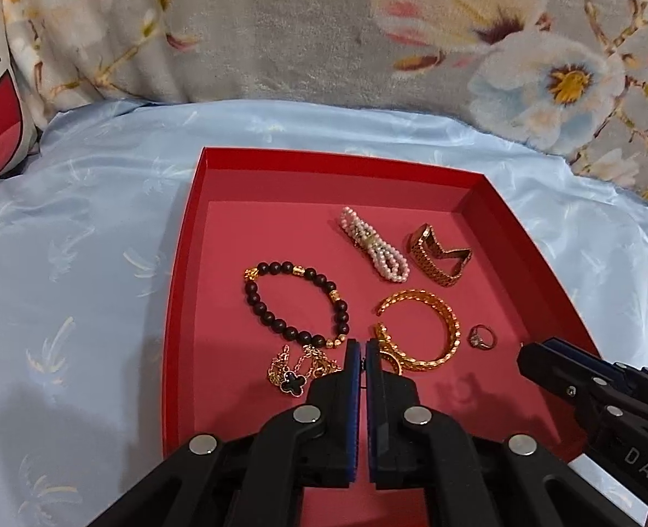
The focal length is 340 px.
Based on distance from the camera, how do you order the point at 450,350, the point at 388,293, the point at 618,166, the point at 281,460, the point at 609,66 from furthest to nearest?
the point at 618,166
the point at 609,66
the point at 388,293
the point at 450,350
the point at 281,460

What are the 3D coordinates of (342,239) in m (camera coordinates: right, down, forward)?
(0.014, -0.018, 0.254)

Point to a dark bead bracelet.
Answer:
[297, 302]

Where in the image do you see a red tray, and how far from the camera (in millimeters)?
[180,299], 156 millimeters

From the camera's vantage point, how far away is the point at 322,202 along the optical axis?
10.81 inches

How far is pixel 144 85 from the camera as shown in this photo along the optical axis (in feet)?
1.035

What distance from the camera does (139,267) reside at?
20.6 centimetres

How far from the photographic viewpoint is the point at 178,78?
31.4 cm

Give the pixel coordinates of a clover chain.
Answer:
[297, 376]

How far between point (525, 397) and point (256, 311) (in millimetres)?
186

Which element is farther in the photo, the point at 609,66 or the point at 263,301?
the point at 609,66

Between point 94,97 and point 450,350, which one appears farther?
point 94,97

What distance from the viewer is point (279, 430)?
72 millimetres

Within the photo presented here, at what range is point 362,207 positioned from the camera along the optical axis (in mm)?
282

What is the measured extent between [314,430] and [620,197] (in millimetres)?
609

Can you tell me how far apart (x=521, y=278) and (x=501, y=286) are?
2.2 centimetres

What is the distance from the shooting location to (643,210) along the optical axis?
0.393 m

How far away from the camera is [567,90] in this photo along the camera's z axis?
0.298 metres

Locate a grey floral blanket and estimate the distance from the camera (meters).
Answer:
(308, 15), 0.268 meters

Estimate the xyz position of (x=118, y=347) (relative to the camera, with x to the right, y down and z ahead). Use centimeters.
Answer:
(-12.1, 4.8, 16.5)

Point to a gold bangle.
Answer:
[420,330]

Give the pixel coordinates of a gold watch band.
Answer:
[437,256]

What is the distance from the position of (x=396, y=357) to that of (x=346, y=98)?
0.973 feet
